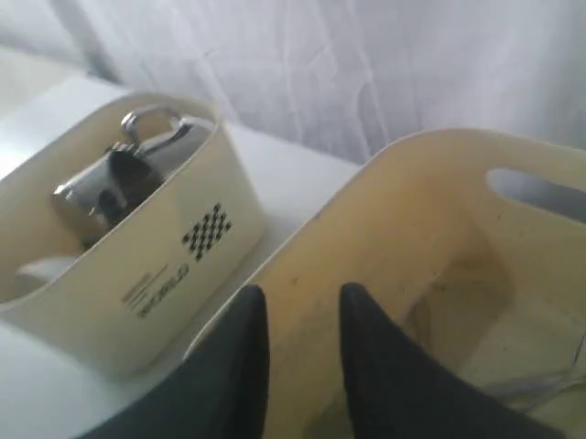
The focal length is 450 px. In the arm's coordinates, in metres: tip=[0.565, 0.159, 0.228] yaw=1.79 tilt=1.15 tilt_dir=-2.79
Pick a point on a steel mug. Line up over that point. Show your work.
Steel mug: at (129, 173)
Where the gripper would land: below the image
Gap right in the image ≈ -0.179 m
Gap up in the image ≈ 0.232 m
Image right, in the arm's axes = (cos(yaw), sin(yaw)) = (cos(1.79), sin(1.79)) = (-0.217, 0.976)
Image up, in the arm's axes = (-sin(yaw), cos(yaw)) = (-0.976, -0.217)
Move = gap right × image right + gap up × image up = -0.179 × (-0.217, 0.976) + 0.232 × (-0.976, -0.217) = (-0.188, -0.225) m
Goal = tip + move = (0.565, 0.159) + (-0.188, -0.225) = (0.377, -0.066) m
Distance to move = √((-0.188)² + (-0.225)²) = 0.293 m
Lined up before moving (within 0.02 m)? 0.293 ≥ 0.02, so no
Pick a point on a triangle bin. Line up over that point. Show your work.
Triangle bin: at (439, 209)
Where the gripper would land: below the image
Gap right in the image ≈ 0.071 m
Gap up in the image ≈ 0.173 m
Image right, in the arm's axes = (cos(yaw), sin(yaw)) = (cos(1.79), sin(1.79)) = (-0.217, 0.976)
Image up, in the arm's axes = (-sin(yaw), cos(yaw)) = (-0.976, -0.217)
Move = gap right × image right + gap up × image up = 0.071 × (-0.217, 0.976) + 0.173 × (-0.976, -0.217) = (-0.184, 0.032) m
Goal = tip + move = (0.565, 0.159) + (-0.184, 0.032) = (0.381, 0.191) m
Distance to move = √((-0.184)² + 0.032²) = 0.187 m
Lined up before moving (within 0.02 m)? 0.187 ≥ 0.02, so no
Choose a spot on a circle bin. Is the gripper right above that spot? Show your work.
Circle bin: at (138, 265)
Where the gripper would land: below the image
Gap right in the image ≈ -0.158 m
Gap up in the image ≈ 0.143 m
Image right, in the arm's axes = (cos(yaw), sin(yaw)) = (cos(1.79), sin(1.79)) = (-0.217, 0.976)
Image up, in the arm's axes = (-sin(yaw), cos(yaw)) = (-0.976, -0.217)
Move = gap right × image right + gap up × image up = -0.158 × (-0.217, 0.976) + 0.143 × (-0.976, -0.217) = (-0.105, -0.185) m
Goal = tip + move = (0.565, 0.159) + (-0.105, -0.185) = (0.460, -0.026) m
Distance to move = √((-0.105)² + (-0.185)²) = 0.213 m
Lined up (within 0.02 m)? 0.213 ≥ 0.02, so no
